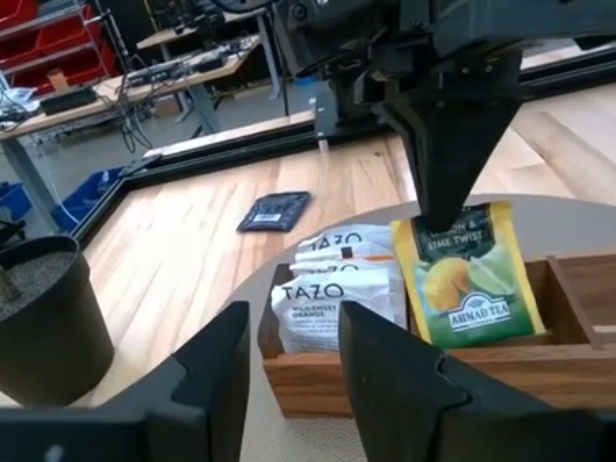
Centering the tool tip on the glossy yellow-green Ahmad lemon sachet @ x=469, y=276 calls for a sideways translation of 0.104 metres right.
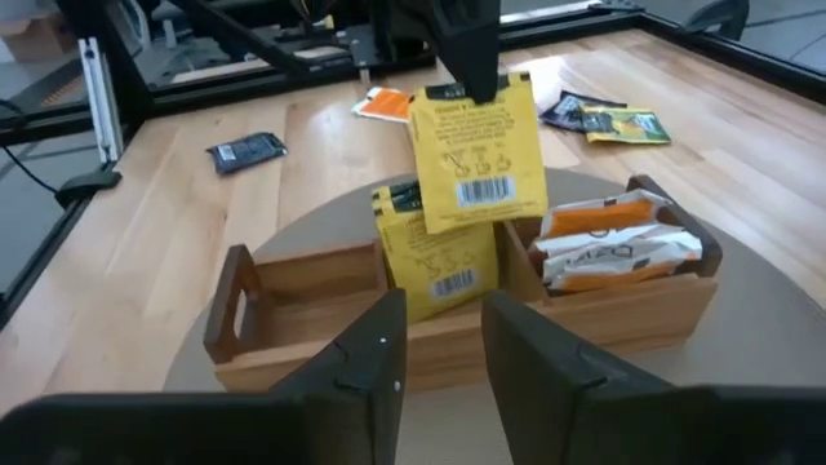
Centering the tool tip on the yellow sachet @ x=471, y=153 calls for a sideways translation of 0.021 metres right.
